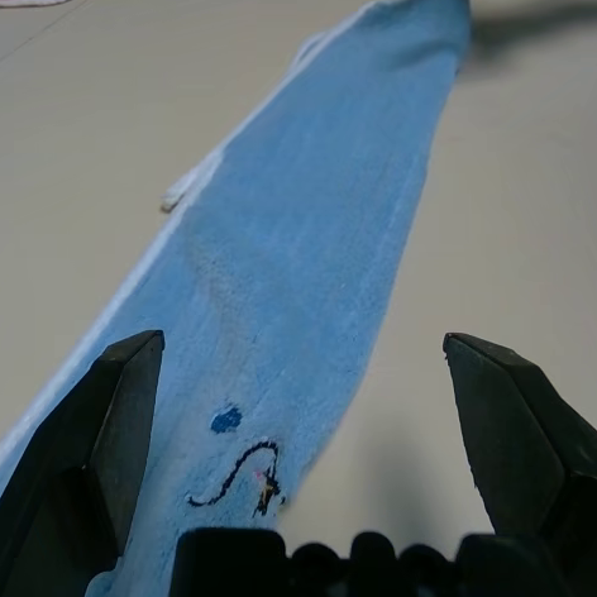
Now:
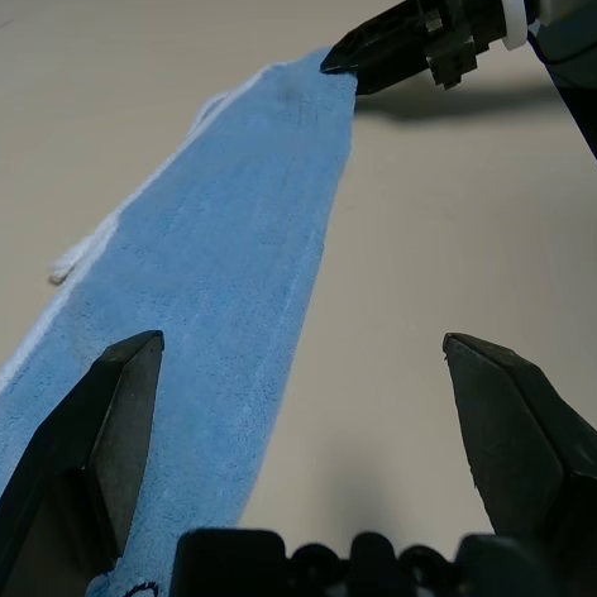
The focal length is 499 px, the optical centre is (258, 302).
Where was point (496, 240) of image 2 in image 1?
out of view
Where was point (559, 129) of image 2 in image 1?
out of view
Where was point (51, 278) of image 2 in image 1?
[163, 206]
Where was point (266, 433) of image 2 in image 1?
[370, 337]
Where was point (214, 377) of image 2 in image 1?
[319, 287]
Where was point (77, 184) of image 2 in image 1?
[184, 123]
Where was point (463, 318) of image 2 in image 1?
[580, 236]
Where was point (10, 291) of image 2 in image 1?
[129, 216]
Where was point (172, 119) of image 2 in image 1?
[271, 60]
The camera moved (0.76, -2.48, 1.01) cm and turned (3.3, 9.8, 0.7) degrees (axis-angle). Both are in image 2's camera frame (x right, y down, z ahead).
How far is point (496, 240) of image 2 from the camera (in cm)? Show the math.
Same point in image 1: out of view, so can't triangulate
Depth ≈ 26.5 cm
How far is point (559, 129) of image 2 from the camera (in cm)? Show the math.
Same point in image 1: out of view, so can't triangulate
Depth ≈ 34.7 cm
